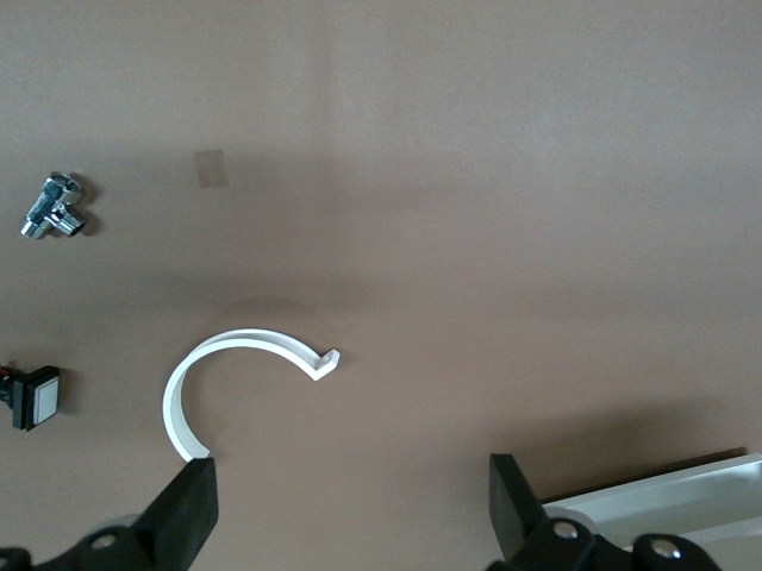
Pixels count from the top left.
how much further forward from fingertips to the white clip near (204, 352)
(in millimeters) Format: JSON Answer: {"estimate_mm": 244}
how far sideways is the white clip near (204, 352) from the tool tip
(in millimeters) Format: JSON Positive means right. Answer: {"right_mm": -150}
